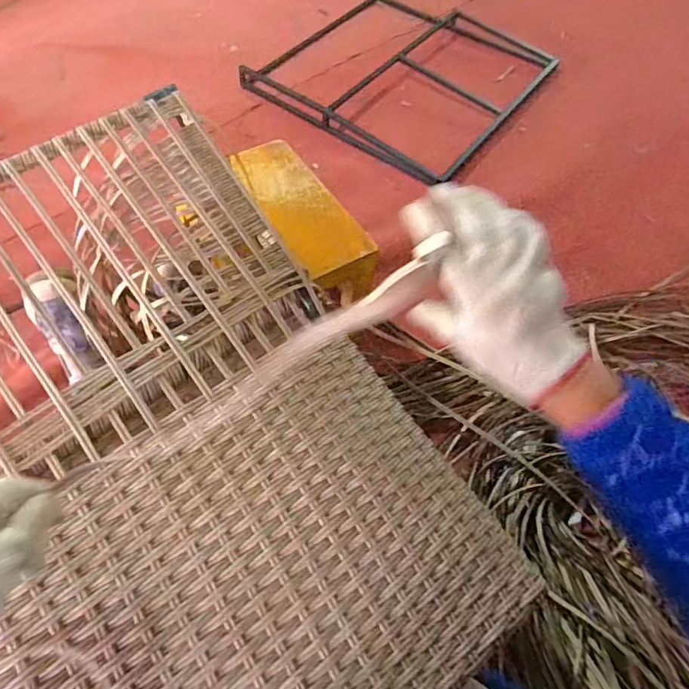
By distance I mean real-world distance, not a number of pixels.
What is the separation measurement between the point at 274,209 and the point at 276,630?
0.52 meters

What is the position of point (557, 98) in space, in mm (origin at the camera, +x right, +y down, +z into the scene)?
(550, -639, 1273)

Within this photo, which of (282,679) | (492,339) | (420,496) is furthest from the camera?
(420,496)

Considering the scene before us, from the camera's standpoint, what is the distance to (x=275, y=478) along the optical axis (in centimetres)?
46.1

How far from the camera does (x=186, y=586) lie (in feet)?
1.39

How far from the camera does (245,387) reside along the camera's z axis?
1.585ft

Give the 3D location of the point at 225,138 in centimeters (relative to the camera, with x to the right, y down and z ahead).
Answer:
(-29.2, -50.4, 117.1)

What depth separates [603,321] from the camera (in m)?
0.97

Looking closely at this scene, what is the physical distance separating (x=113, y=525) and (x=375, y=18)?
5.067 feet

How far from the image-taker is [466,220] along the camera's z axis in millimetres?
370

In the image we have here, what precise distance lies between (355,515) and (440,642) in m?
0.12

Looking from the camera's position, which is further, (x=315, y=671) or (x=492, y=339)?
(x=315, y=671)

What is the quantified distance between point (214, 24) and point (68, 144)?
1184mm

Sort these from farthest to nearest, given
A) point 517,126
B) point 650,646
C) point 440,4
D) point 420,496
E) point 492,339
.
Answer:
1. point 440,4
2. point 517,126
3. point 650,646
4. point 420,496
5. point 492,339

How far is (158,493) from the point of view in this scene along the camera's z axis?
1.434ft

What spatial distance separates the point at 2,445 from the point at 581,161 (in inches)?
50.02

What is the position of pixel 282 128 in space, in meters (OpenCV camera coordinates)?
(-0.149, -0.521, 1.156)

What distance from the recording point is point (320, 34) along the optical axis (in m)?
1.40

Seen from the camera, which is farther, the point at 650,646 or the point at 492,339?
the point at 650,646

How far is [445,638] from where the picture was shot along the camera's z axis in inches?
17.58

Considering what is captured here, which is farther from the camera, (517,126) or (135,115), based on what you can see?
(517,126)

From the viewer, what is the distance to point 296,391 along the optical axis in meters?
0.49
